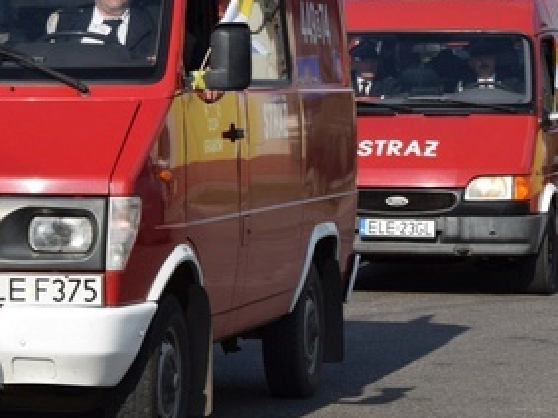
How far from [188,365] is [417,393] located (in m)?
2.66

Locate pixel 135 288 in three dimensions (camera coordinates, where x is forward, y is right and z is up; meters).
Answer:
(8.07, -0.51, -0.29)

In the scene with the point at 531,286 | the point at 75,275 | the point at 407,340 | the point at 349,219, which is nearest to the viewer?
the point at 75,275

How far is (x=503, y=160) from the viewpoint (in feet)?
53.5

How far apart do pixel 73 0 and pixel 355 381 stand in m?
3.65

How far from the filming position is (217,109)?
9165 millimetres

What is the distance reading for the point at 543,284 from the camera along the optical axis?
1681 centimetres

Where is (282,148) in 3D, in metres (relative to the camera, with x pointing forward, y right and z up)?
(10.18, 0.02, 0.27)

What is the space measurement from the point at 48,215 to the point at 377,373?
14.8 feet

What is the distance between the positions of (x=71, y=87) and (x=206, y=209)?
0.79 metres

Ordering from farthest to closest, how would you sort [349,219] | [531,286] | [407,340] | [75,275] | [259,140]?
[531,286] > [407,340] > [349,219] > [259,140] > [75,275]

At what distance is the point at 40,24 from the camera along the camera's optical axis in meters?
8.79

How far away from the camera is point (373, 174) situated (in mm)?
16424

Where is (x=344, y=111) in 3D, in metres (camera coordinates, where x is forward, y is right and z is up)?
(11.45, 0.33, 0.50)

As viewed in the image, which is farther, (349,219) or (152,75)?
(349,219)

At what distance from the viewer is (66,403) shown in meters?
8.17

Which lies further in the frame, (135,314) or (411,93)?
(411,93)

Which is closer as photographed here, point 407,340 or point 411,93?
point 407,340

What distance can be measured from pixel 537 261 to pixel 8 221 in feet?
30.3

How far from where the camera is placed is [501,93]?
1678 cm

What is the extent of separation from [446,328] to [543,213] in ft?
7.65

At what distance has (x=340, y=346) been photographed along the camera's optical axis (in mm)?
11383

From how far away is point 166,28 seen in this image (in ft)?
28.8
